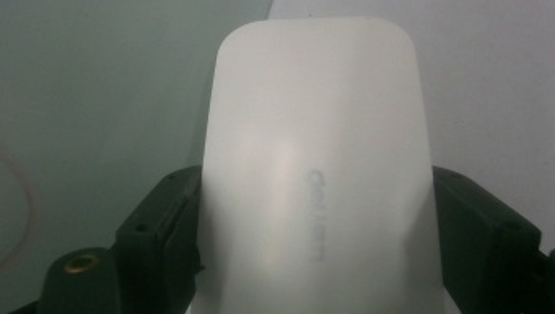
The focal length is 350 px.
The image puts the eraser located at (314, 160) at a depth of 8.6 centimeters.
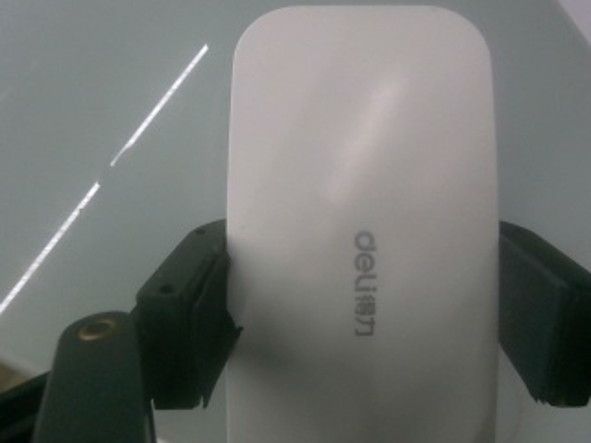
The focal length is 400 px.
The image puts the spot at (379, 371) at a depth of 8.3 centimeters.
